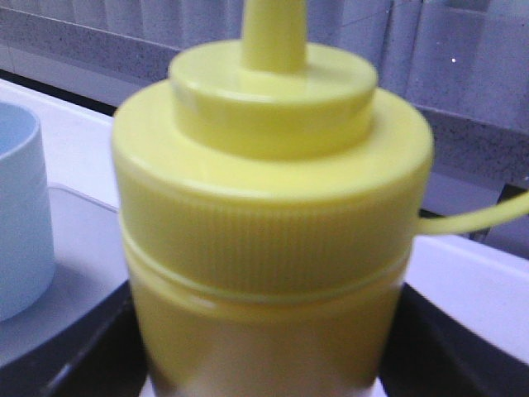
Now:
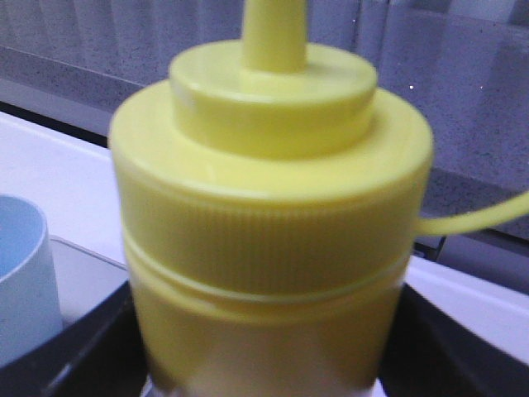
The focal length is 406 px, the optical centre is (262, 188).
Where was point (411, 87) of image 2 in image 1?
[453, 60]
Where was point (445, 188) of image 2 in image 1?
[499, 148]
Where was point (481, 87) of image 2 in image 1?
out of view
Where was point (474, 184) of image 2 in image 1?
out of view
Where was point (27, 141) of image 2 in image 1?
[45, 110]
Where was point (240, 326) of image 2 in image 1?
moved
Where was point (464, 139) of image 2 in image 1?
[519, 102]
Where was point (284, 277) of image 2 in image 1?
moved
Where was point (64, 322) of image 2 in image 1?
[56, 262]
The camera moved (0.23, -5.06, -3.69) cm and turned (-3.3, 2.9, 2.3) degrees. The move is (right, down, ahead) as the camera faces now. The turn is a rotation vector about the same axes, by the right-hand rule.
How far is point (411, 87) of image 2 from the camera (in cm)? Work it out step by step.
Same point in image 1: (453, 60)
Lens distortion: small
With the camera's turn undone = (453, 60) rotated by (3.3, -2.9, -2.3) degrees = (426, 30)
Disparity in y = 30 - 87 = -57 px
Pixels from centre = 30 - 188 = -158 px
Depth = (focal length * move down - pixels from centre * move ahead) / disparity = (406 * (-5.06) - (-158) * (-3.69)) / (-57) = (-2054.36 - 583.02) / (-57) = -2637.38 / (-57) = 46.3 cm
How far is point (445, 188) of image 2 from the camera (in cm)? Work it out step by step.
Same point in image 1: (499, 148)
Lens distortion: small
With the camera's turn undone = (499, 148) rotated by (3.3, -2.9, -2.3) degrees = (472, 117)
Disparity in y = 117 - 188 = -71 px
Pixels from centre = 117 - 188 = -71 px
Depth = (focal length * move down - pixels from centre * move ahead) / disparity = (406 * (-5.06) - (-71) * (-3.69)) / (-71) = (-2054.36 - 261.99) / (-71) = -2316.35 / (-71) = 32.6 cm
